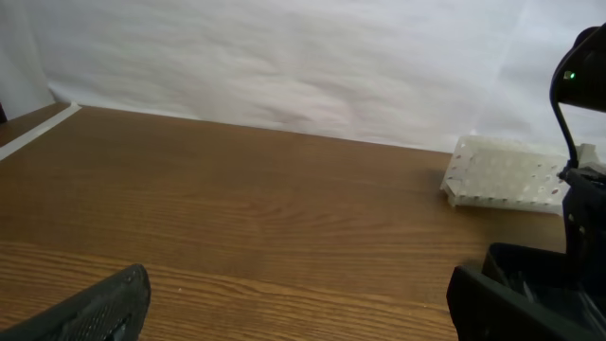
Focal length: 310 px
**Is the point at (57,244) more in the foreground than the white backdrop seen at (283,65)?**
yes

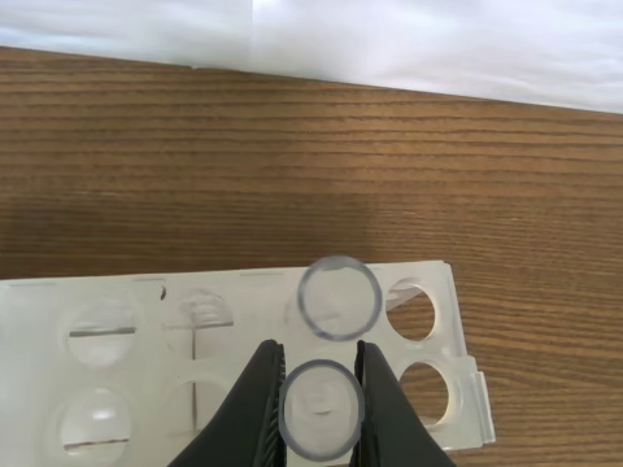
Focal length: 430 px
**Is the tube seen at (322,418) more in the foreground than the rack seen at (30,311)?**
yes

